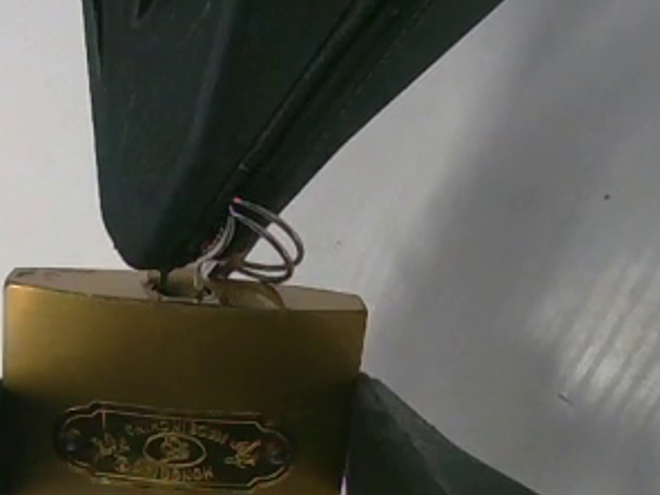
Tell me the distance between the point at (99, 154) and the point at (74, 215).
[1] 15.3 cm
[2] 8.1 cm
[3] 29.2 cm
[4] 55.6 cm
1
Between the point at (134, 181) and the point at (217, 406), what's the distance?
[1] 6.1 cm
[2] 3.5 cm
2
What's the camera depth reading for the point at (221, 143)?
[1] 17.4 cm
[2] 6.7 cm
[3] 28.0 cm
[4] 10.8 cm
4
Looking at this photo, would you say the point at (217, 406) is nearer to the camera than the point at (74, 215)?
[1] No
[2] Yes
2
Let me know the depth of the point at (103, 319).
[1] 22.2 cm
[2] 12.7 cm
2
